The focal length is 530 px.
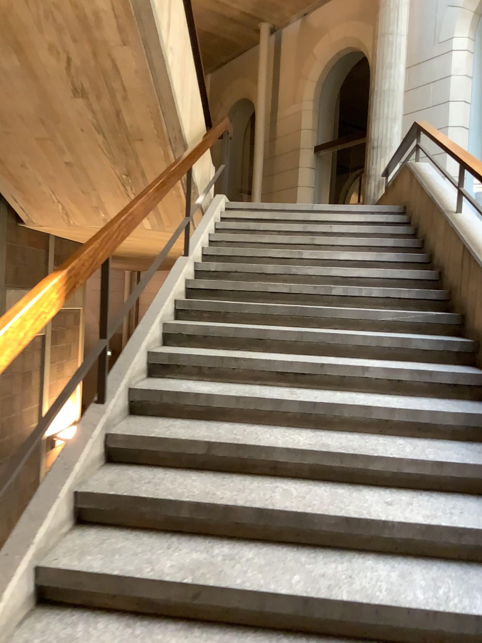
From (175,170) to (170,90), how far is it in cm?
127

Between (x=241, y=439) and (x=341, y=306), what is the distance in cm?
155

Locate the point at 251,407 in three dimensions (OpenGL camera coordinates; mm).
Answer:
(57, -479, -2764)

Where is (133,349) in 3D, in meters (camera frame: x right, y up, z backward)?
(-0.60, -0.19, -2.97)

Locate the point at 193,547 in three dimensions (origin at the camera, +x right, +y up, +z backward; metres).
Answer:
(-0.18, -0.88, -2.00)

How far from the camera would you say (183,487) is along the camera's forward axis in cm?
222

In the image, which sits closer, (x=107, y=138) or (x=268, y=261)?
(x=268, y=261)

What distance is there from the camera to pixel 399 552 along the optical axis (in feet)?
6.66

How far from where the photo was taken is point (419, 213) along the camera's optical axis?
4.83 metres

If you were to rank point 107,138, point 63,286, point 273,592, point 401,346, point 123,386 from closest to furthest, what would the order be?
point 273,592, point 63,286, point 123,386, point 401,346, point 107,138

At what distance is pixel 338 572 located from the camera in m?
1.88

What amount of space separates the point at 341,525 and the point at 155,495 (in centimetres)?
74

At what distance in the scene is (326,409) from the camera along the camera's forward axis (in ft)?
8.93

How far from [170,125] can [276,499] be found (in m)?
3.46

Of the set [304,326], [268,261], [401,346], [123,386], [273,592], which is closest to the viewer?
[273,592]

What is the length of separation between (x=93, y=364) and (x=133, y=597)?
1065mm

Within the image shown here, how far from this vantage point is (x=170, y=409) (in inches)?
109

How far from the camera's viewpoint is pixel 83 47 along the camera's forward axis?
3.92 meters

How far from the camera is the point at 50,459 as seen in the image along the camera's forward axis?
6.98ft

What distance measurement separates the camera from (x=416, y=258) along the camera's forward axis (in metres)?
4.44

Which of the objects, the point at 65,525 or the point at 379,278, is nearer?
the point at 65,525

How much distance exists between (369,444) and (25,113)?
3953 millimetres
